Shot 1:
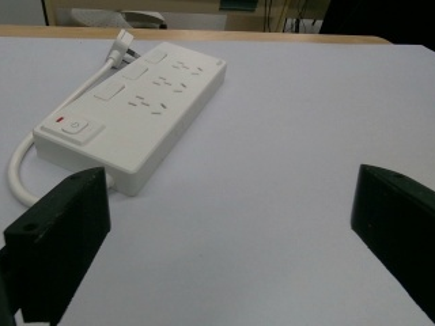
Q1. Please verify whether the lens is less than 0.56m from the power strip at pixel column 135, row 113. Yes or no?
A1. yes

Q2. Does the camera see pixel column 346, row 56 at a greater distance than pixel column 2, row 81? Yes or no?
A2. yes

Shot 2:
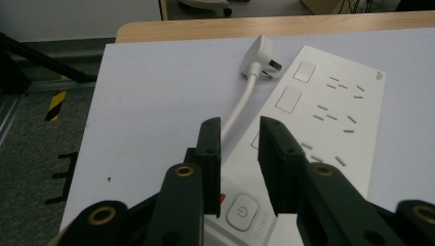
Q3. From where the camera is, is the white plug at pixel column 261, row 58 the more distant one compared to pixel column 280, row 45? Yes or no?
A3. no

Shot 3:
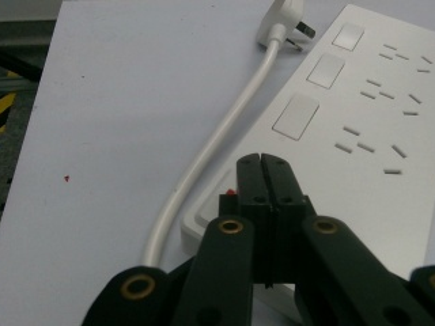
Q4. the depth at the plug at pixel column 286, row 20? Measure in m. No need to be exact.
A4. The estimated depth of the plug at pixel column 286, row 20 from the camera is 0.20m.

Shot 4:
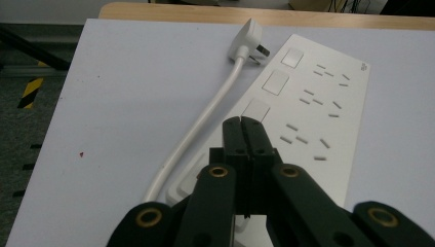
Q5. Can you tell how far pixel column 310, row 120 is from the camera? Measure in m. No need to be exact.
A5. Pixel column 310, row 120 lies at roughly 0.16m from the camera.

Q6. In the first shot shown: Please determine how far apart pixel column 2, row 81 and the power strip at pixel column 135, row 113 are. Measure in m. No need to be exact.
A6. Between pixel column 2, row 81 and the power strip at pixel column 135, row 113, the distance is 0.16m.

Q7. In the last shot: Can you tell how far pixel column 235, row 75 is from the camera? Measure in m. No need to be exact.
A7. The depth of pixel column 235, row 75 is 0.19m.

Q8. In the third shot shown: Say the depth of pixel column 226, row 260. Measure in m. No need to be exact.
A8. From where the picture was taken, pixel column 226, row 260 is about 0.06m away.

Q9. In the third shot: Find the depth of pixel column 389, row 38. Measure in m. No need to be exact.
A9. Relative to the camera, pixel column 389, row 38 sits at a depth of 0.19m.

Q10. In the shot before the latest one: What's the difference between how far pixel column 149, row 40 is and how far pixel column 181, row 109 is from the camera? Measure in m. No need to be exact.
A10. The extra depth of pixel column 149, row 40 over pixel column 181, row 109 is 0.04m.

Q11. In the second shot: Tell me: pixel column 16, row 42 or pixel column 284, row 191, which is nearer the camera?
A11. Looking at pixel column 16, row 42 and pixel column 284, row 191, what sits nearer the lens is pixel column 284, row 191.

